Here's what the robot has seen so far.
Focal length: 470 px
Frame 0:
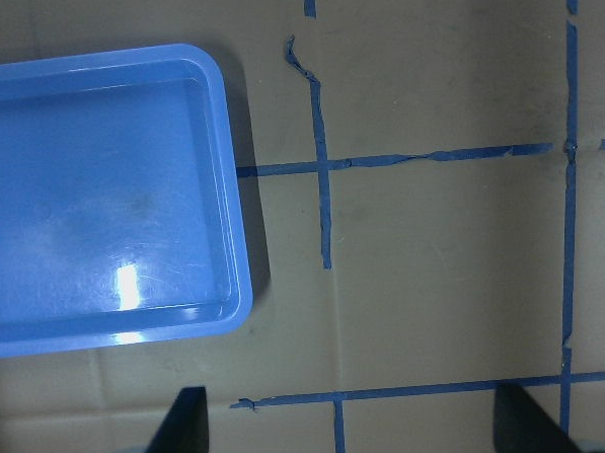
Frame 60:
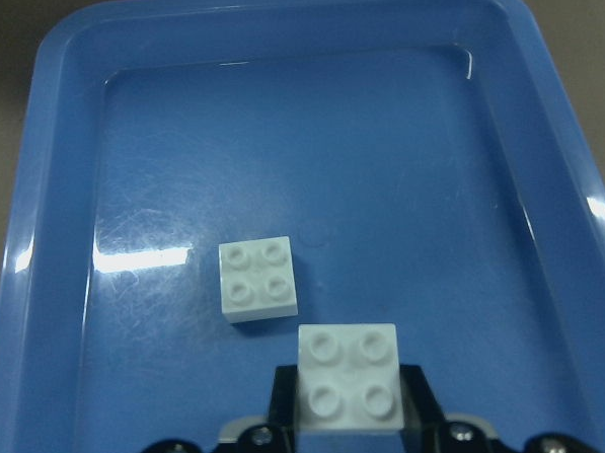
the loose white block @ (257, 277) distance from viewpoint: 21 centimetres
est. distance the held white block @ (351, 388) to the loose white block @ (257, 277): 8 centimetres
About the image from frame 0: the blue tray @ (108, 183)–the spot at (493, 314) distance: 40 centimetres
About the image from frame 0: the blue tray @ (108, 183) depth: 46 centimetres
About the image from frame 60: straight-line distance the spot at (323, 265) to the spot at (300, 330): 8 centimetres
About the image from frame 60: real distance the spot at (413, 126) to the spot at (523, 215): 8 centimetres
